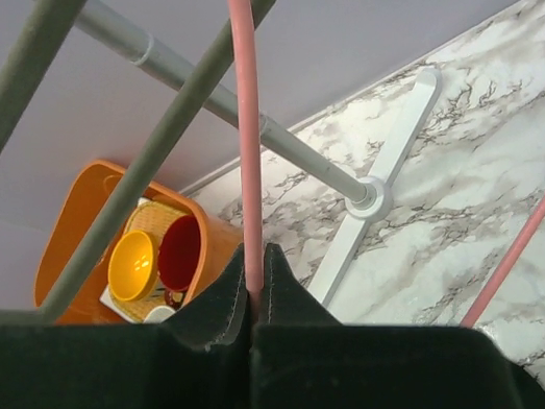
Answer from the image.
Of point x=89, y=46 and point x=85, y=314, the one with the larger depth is point x=85, y=314.
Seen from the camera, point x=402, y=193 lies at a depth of 530 mm.
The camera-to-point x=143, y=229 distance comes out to 715 mm.
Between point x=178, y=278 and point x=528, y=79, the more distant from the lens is point x=178, y=278.
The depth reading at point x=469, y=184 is 482 mm.
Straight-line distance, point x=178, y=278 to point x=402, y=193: 319 mm.
